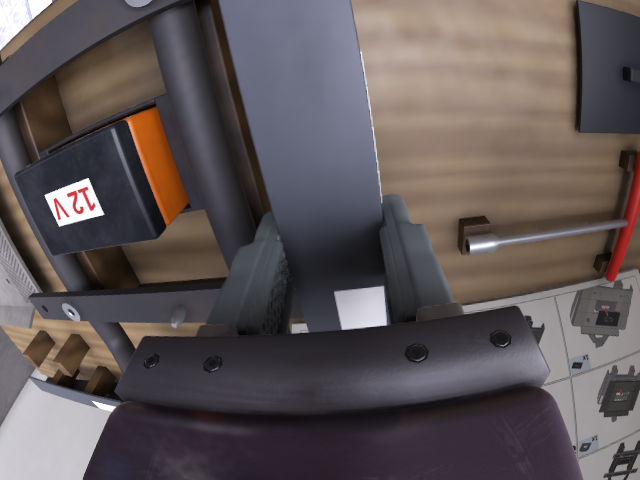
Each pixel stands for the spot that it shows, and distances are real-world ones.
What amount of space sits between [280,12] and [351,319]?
13.7cm

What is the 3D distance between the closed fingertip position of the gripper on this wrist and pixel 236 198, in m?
0.061

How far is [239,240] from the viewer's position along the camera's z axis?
18.4 centimetres

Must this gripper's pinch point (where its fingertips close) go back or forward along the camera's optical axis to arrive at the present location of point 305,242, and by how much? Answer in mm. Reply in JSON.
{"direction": "back", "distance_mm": 19}

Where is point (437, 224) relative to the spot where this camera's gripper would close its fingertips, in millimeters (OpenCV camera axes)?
(88, -7, 96)

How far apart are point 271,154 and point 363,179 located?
0.035 metres

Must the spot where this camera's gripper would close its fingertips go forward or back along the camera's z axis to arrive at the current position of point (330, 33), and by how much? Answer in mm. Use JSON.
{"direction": "back", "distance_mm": 64}

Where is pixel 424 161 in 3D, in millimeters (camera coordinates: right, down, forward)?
(77, -58, 222)

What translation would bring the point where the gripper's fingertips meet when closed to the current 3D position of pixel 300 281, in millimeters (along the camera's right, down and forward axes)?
(-16, 25, -8)

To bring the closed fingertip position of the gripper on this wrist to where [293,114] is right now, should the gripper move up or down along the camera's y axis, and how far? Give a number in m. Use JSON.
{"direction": "up", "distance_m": 0.038}

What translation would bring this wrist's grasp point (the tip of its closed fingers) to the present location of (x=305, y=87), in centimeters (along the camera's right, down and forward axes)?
(-1.2, -4.6, -5.3)

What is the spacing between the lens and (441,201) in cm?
23.8

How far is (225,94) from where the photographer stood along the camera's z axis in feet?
0.526

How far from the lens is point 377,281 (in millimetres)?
143

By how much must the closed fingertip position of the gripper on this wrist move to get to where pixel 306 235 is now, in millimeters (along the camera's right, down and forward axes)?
(-13, 4, -21)

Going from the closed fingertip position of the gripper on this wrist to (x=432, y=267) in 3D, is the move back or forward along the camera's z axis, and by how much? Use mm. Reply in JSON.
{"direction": "back", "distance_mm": 60}

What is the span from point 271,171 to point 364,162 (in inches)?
1.37

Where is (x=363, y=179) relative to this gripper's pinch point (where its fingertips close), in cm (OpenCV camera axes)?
(0.9, -1.7, -3.6)

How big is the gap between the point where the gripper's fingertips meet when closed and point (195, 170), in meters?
0.081

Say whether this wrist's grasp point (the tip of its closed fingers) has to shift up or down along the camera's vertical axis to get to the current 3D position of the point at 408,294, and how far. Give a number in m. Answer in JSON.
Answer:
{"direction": "down", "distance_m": 0.021}
